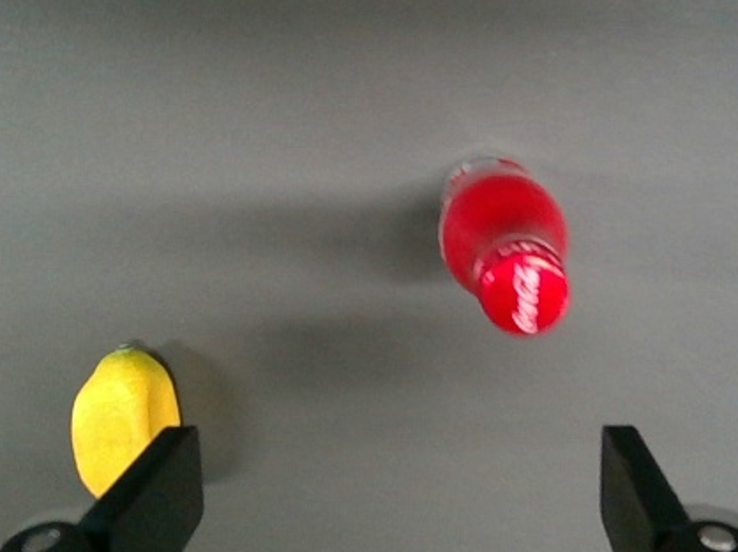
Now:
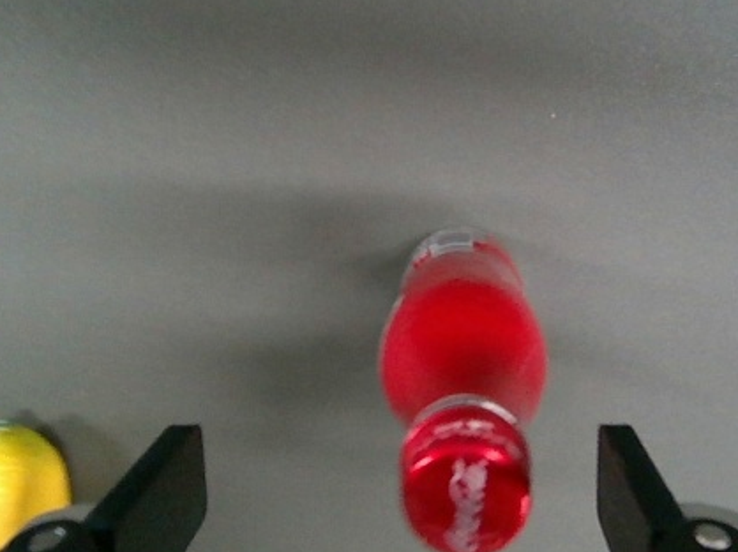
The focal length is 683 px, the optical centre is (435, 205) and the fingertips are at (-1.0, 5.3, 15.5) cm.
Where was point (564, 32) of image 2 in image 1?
out of view
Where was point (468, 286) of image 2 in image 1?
[503, 178]
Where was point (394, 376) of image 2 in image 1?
[455, 243]
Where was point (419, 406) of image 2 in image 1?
[480, 249]
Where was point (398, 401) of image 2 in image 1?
[461, 258]
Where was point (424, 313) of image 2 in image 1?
[469, 200]
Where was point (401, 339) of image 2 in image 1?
[456, 219]
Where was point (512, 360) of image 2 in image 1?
[544, 218]
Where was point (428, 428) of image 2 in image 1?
[493, 253]
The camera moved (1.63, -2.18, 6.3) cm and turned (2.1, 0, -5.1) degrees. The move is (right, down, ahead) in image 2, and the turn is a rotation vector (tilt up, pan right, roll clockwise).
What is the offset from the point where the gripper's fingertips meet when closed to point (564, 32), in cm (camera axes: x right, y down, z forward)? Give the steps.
In image 1: out of view, so can't triangulate
Estimated depth ≈ 29.3 cm
Right of the camera = (x - centre x) · depth / focal length = (564 - 435) · 29.3 / 683 = 5.5 cm
Down from the camera = (y - centre y) · depth / focal length = (32 - 205) · 29.3 / 683 = -7.4 cm
From the fingertips = (right, down, depth) - fingertips = (5.5, -7.4, 29.3) - (-1.0, 5.3, 15.5) = (6.5, -12.7, 13.8) cm
Is that point where the fingertips would close? no
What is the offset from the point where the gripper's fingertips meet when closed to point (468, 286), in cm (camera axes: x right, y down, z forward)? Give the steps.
In image 1: (503, 178)
Lens distortion: small
Corrected for the turn = (503, 178) rotated by (-2.1, 0, 5.1) degrees = (504, 209)
Disparity in y = 209 - 286 = -77 px
Pixels from centre = 209 - 205 = 4 px
Depth = (focal length · move down - pixels from centre · move ahead) / disparity = (683 · (-2.18) - 4 · 6.3) / (-77) = (-1488.94 - 25.2) / (-77) = -1514.14 / (-77) = 19.7 cm
Right of the camera = (x - centre x) · depth / focal length = (468 - 435) · 19.7 / 683 = 1.0 cm
Down from the camera = (y - centre y) · depth / focal length = (286 - 205) · 19.7 / 683 = 2.3 cm
From the fingertips = (right, down, depth) - fingertips = (1.0, 2.3, 19.7) - (-1.0, 5.3, 15.5) = (2.0, -3.0, 4.2) cm
Is that point where the fingertips would close? no
